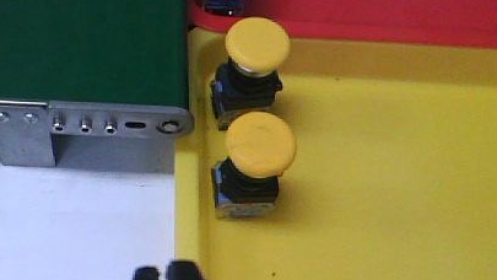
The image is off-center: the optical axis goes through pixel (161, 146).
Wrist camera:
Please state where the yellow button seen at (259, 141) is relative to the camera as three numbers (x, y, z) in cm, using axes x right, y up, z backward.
5.1, 0.3, -31.6
